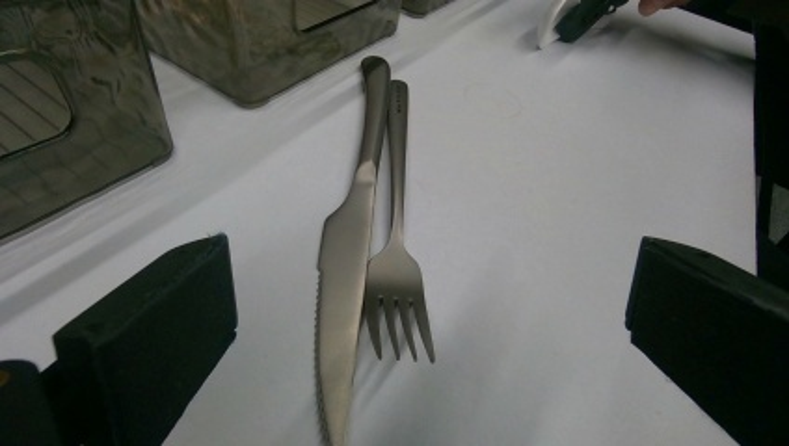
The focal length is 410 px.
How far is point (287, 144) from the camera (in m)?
0.209
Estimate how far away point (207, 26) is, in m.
0.195
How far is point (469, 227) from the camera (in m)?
0.194
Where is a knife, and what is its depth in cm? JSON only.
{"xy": [343, 257], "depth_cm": 16.8}
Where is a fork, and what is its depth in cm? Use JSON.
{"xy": [393, 285], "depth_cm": 16.3}
